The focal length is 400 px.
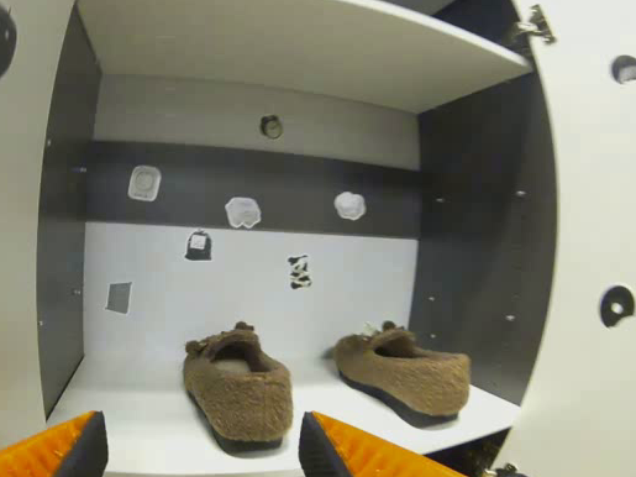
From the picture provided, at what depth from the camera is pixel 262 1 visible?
299mm

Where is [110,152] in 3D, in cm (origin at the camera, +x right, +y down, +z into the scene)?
(-24.5, -12.2, 41.9)

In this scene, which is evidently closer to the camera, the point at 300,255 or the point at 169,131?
the point at 169,131

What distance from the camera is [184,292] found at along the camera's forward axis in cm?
47.1

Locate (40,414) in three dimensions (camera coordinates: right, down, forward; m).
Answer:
(-0.166, 0.130, 0.180)

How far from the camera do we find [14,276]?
154 mm

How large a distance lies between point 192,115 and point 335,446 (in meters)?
0.46

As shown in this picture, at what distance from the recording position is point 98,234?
16.60 inches

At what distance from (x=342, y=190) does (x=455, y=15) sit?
350 millimetres

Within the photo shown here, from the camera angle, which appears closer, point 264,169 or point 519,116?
point 519,116

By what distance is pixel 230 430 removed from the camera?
10.24 inches

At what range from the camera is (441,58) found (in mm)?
397

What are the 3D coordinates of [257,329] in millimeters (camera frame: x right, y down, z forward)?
(-78, 139, 513)

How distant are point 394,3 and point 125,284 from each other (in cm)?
59.6

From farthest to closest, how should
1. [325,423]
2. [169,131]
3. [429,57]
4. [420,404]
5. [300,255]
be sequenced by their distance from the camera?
1. [300,255]
2. [169,131]
3. [429,57]
4. [420,404]
5. [325,423]

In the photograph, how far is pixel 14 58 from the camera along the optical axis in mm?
123

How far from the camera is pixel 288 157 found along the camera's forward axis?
20.13 inches

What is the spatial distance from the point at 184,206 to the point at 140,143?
106 mm

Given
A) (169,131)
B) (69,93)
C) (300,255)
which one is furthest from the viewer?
(300,255)

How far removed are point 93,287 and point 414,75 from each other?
50.4 cm

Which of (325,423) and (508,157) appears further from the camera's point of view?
(508,157)

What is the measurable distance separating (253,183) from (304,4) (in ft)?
0.86

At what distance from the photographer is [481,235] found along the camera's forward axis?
1.549 feet
